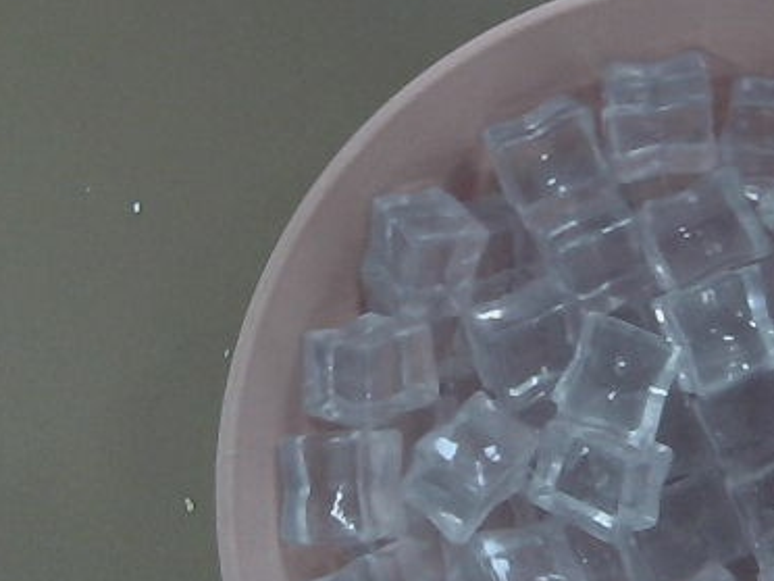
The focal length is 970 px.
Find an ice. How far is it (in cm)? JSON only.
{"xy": [338, 475], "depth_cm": 20.8}
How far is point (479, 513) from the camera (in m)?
0.21
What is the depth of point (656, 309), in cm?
21.9
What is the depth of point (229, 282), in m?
0.31
